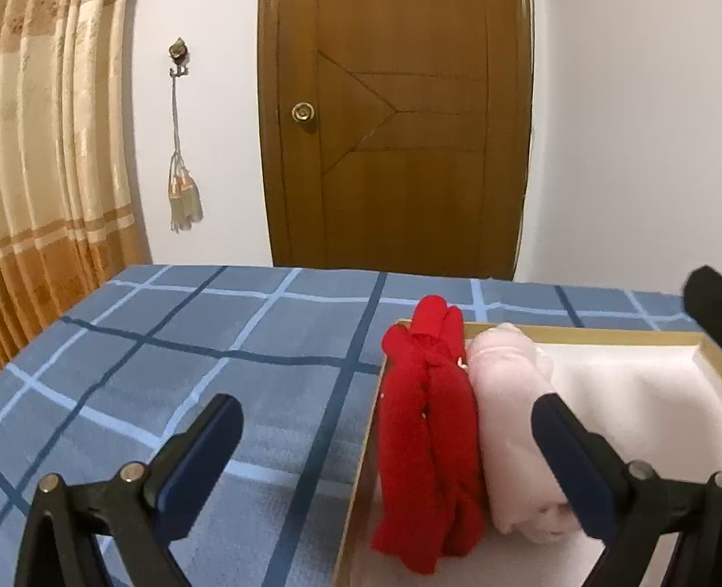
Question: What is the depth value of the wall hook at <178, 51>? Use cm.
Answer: 74.8 centimetres.

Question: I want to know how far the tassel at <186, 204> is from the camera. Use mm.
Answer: 973 millimetres.

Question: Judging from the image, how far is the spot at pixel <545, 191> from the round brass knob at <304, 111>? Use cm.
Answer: 89.1 centimetres.

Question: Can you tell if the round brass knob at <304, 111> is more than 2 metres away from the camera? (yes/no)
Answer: No.

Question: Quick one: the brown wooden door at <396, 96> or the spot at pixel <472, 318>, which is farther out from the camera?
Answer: The brown wooden door at <396, 96>.

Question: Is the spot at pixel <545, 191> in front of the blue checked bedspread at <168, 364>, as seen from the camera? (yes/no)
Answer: No.

